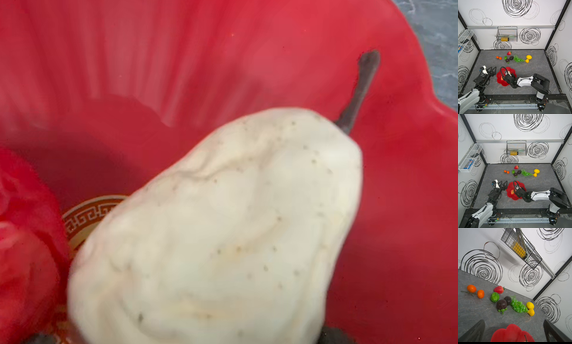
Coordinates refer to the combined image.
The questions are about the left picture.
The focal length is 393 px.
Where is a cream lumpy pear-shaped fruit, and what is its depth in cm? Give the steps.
Position in the image: (214, 262)
Opposite edges: (91, 233), (326, 304)
Size in the image = sqrt((326 - 91)**2 + (304 - 233)**2) = 245 px
Actual size ~ 5.5 cm
Depth = focal length * actual size / size in the image = 393 * 5.5 / 245 = 8.8 cm
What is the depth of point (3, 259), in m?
0.083
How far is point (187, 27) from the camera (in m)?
0.159
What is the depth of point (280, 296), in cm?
8.0
